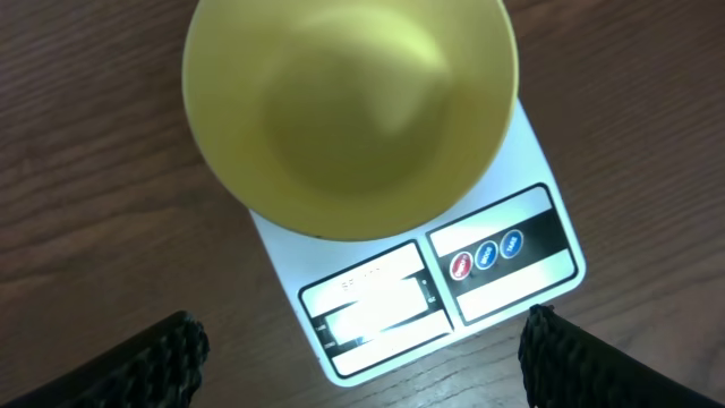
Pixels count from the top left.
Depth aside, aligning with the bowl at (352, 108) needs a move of 1cm to the left and 4cm up.
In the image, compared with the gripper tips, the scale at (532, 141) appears higher.
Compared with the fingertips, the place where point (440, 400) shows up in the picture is lower.
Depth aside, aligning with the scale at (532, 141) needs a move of 9cm to the right and 2cm up.
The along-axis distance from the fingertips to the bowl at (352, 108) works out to 11cm.
